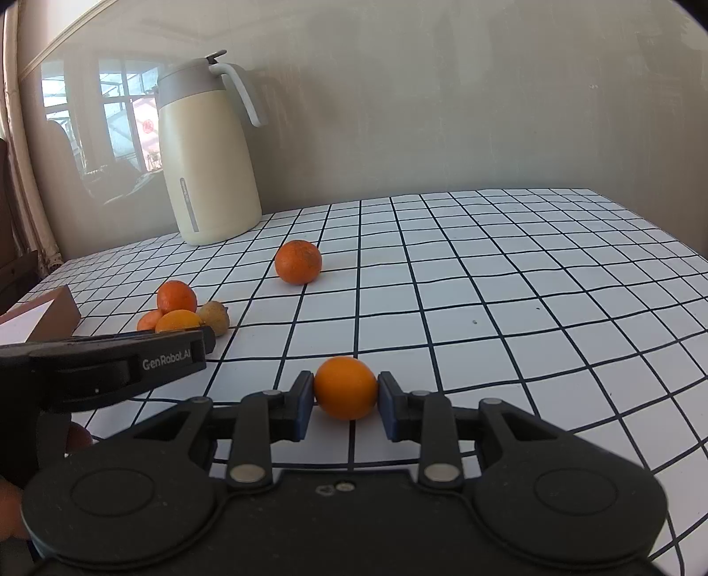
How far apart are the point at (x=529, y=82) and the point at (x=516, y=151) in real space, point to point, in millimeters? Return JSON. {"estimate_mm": 130}
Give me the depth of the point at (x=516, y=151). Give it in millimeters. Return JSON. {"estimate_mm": 460}
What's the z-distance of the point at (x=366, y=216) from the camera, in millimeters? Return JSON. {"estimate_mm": 428}
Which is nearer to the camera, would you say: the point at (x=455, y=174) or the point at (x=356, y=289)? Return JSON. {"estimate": "point at (x=356, y=289)"}
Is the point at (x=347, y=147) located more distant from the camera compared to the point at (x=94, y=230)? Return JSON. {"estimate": false}
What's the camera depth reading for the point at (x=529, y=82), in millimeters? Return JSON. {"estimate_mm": 395}
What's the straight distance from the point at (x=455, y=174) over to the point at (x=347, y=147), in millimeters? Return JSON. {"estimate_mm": 180}
